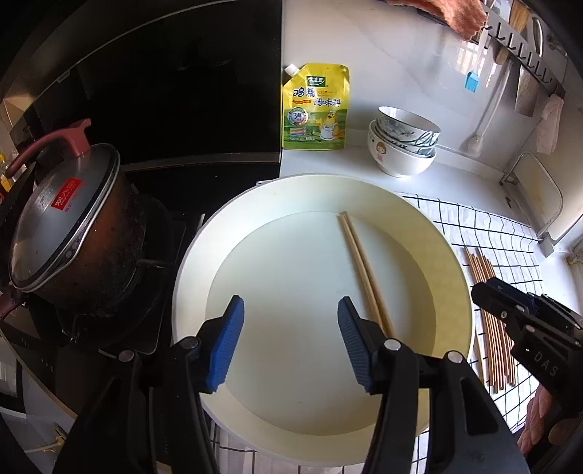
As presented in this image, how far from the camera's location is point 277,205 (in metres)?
0.262

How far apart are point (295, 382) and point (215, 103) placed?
39.4 cm

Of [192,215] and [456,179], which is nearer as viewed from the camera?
[192,215]

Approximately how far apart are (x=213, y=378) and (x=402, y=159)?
14.92 inches

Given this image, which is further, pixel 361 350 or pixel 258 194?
pixel 258 194

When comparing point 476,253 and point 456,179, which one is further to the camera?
point 456,179

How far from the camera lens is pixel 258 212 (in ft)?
0.837

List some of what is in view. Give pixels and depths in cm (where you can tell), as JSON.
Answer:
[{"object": "black stove", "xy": [145, 263], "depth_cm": 20.4}, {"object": "metal-and-glass lid", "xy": [61, 215]}, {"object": "yellow spouted seasoning pouch", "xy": [315, 108], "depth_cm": 35.7}, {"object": "white desk", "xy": [364, 160], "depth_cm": 40.6}]

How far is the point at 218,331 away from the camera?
0.083 meters

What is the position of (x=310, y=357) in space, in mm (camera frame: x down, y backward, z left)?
(108, -195, -18)

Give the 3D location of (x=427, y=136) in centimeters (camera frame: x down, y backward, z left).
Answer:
(-17.0, -27.1, -21.4)

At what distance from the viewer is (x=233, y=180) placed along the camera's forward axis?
0.356 m

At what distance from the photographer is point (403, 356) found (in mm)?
65

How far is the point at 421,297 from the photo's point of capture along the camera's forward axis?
230 mm

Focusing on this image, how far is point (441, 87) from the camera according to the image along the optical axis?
11.43 inches

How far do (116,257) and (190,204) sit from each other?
0.579 ft

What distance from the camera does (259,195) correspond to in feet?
0.784

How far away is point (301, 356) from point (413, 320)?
131 mm
